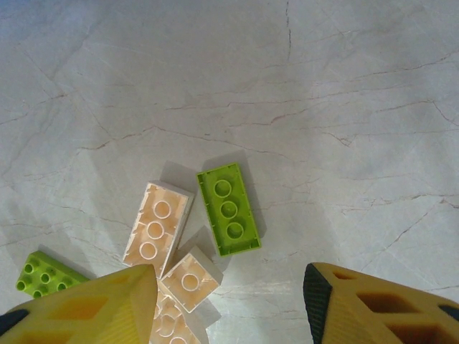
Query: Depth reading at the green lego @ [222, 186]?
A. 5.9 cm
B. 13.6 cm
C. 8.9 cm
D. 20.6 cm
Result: D
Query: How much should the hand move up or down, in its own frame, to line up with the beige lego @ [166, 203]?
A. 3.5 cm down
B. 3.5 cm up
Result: A
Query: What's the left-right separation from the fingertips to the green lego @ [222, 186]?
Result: 0.5 cm to the left
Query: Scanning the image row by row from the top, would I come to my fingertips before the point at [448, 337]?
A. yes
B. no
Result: A
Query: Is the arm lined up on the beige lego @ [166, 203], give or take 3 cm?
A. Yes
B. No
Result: B
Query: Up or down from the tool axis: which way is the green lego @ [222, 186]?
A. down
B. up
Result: A
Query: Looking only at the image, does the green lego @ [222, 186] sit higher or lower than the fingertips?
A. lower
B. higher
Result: B
